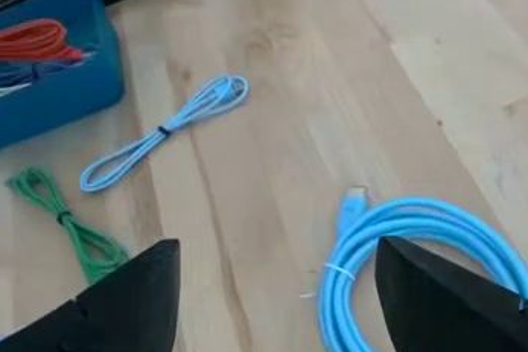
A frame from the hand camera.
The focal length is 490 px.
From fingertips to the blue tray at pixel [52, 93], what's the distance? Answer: The blue tray at pixel [52, 93] lies roughly 15.7 inches from the fingertips.
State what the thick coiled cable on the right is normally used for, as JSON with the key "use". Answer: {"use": "connecting devices to carry data between them"}
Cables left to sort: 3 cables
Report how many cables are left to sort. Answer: There are 3 cables left to sort.
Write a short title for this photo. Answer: Bundled cables on a wooden table
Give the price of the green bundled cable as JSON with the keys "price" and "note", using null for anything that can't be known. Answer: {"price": null, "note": "The photo can't show what the cable cost."}
